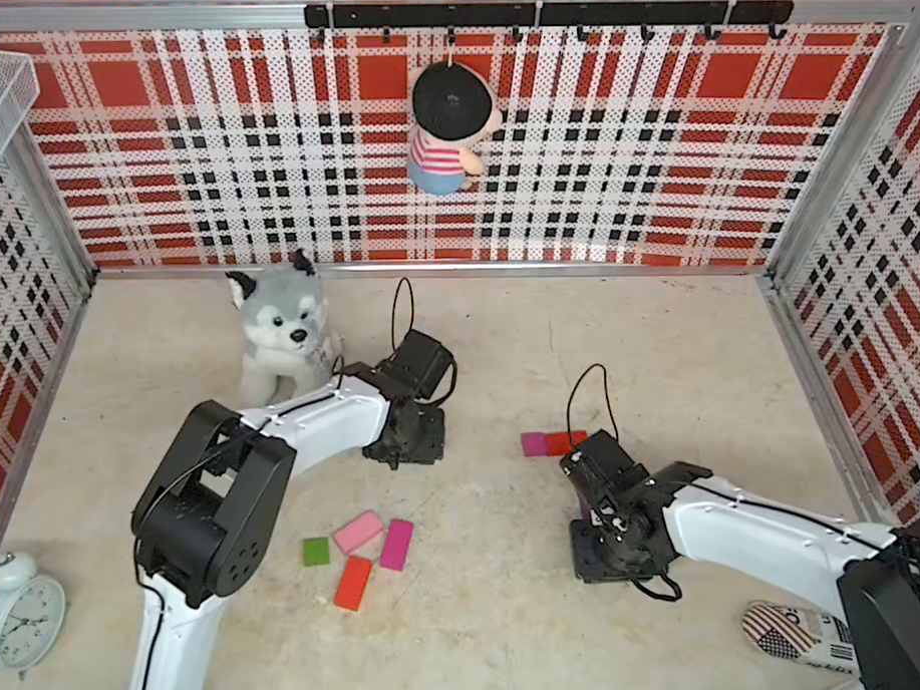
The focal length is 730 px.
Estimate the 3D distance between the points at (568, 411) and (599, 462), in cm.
6.6
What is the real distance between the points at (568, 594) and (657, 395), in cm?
34.7
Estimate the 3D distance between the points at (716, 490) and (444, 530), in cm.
41.3
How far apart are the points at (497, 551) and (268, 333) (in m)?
0.402
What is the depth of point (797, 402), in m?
1.073
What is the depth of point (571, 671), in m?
0.836
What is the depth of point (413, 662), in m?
0.847
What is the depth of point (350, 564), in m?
0.902
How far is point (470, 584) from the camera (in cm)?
90.1
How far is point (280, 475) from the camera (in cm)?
54.7
